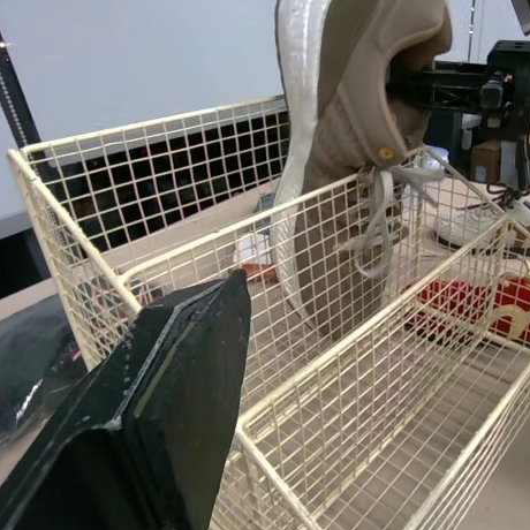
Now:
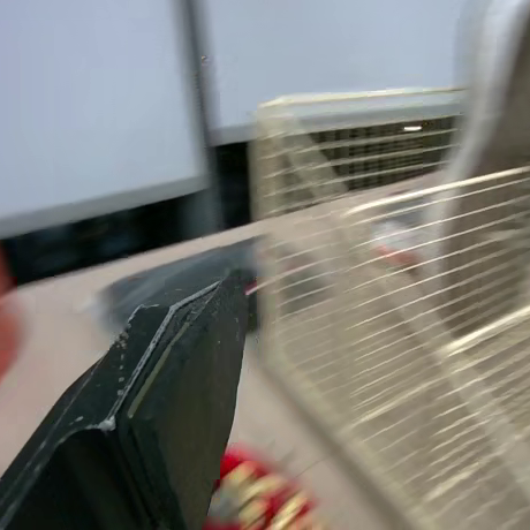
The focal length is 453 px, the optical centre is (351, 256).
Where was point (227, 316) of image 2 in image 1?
on the gripper
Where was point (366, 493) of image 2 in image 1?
out of view
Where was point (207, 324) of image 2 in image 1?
on the gripper
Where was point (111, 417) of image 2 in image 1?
on the gripper
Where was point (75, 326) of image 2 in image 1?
out of view
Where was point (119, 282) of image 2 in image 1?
out of view
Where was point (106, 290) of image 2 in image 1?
out of view
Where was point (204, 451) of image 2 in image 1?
on the gripper
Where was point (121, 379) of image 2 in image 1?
on the gripper
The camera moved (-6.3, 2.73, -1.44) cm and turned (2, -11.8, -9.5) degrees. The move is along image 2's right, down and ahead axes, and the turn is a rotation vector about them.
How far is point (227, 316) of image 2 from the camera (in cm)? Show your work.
In image 1: it moves with the camera, so can't triangulate
Estimated depth ≈ 8.7 cm
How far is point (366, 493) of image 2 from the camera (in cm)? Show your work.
In image 1: out of view, so can't triangulate
Estimated depth ≈ 27.7 cm
